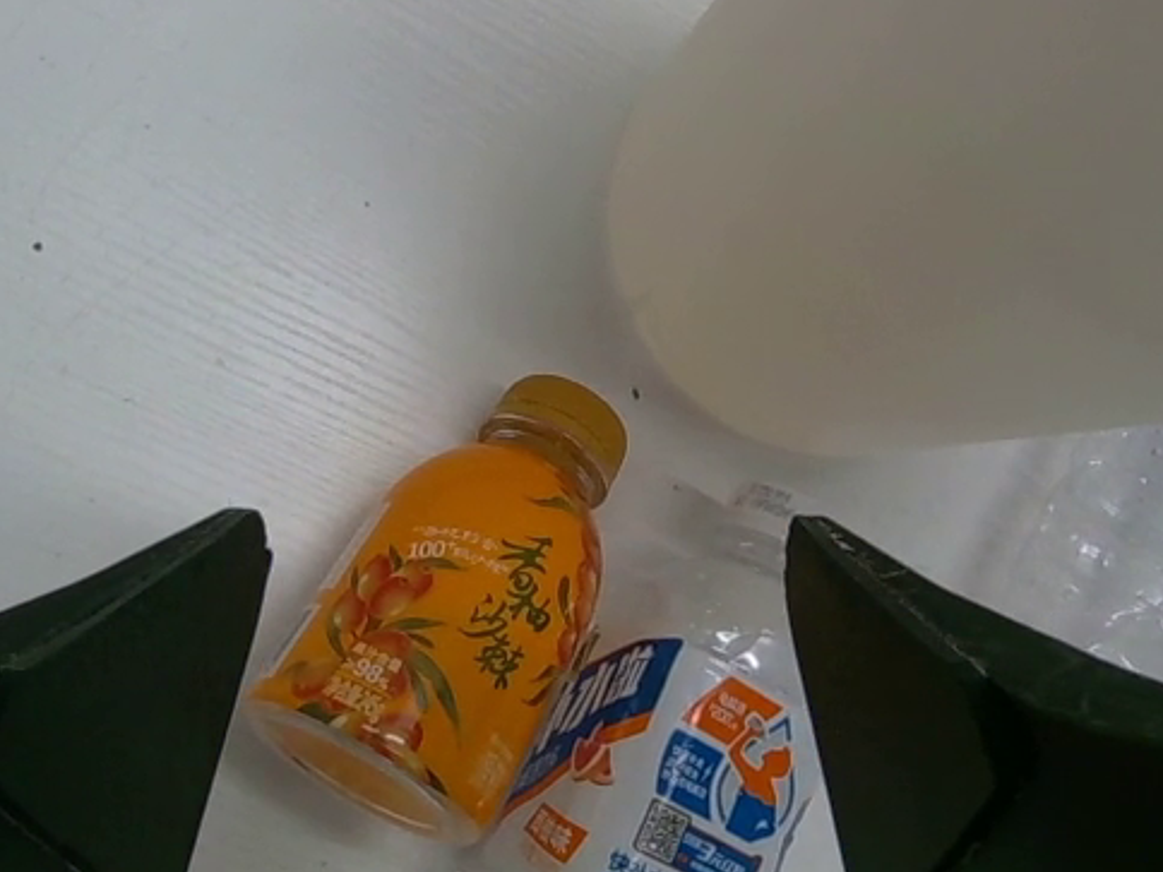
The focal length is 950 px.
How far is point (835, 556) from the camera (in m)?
0.12
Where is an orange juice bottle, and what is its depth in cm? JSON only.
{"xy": [414, 685], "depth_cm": 19.8}
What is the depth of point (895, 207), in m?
0.19
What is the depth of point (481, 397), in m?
0.29
